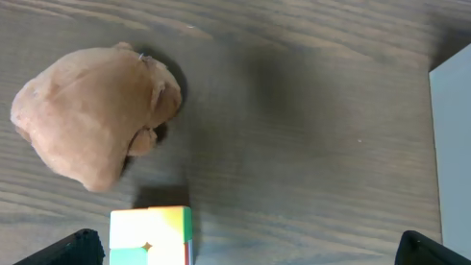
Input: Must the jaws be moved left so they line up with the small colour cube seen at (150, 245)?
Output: yep
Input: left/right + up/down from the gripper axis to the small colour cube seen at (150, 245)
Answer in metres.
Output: 0.062 metres left; 0.083 metres down
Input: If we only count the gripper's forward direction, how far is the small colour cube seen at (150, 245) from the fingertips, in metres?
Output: 0.083 metres
